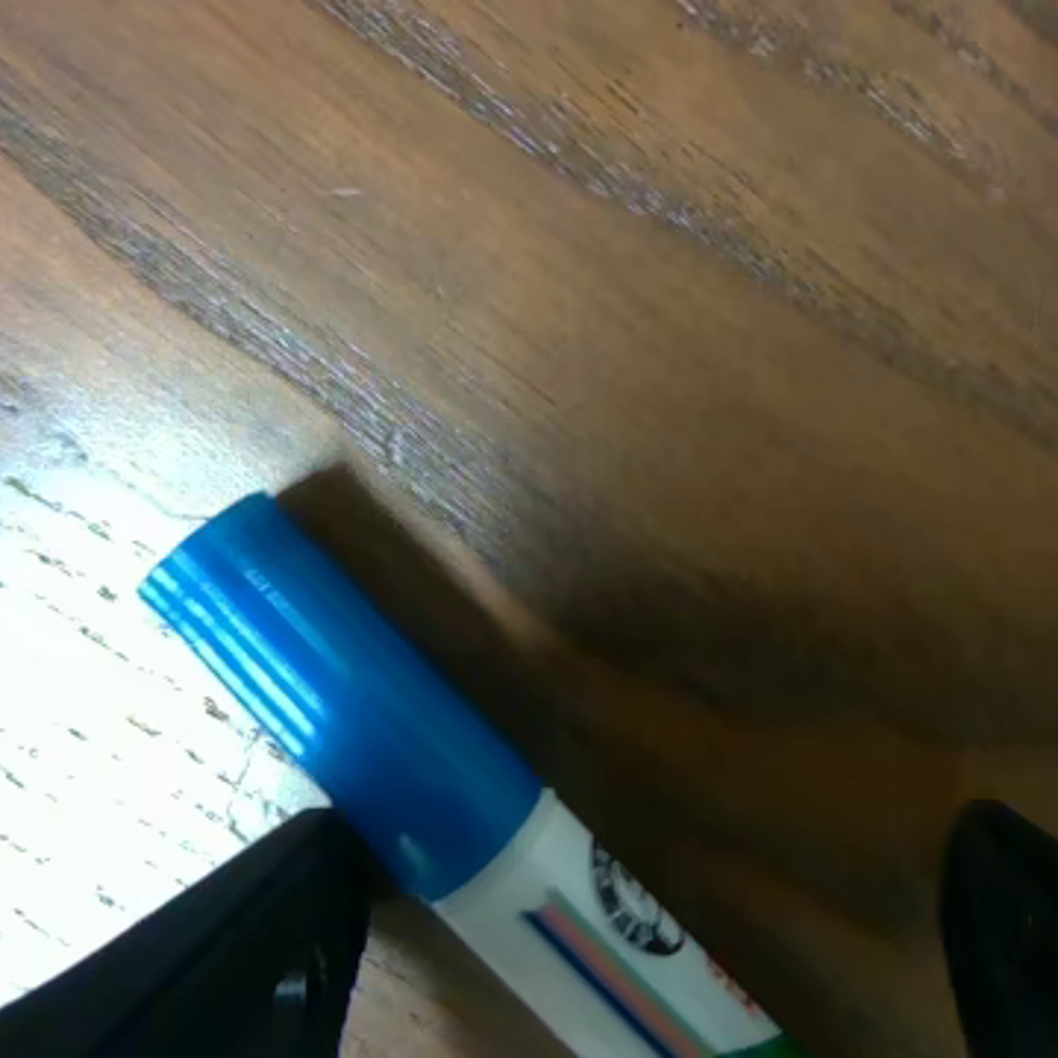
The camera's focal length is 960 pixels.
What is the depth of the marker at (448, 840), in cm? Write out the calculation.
Physical size ≈ 1.5 cm
Endpoints: (404, 882), (525, 767)
Apparent size = √((525 − 404)² + (882 − 767)²) = 167 px
Distance from the camera = focal length × physical size / apparent size = 960 × 1.5 / 167 = 8.6 cm
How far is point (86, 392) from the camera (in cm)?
9.0
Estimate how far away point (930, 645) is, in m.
0.095
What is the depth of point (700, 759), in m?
0.097
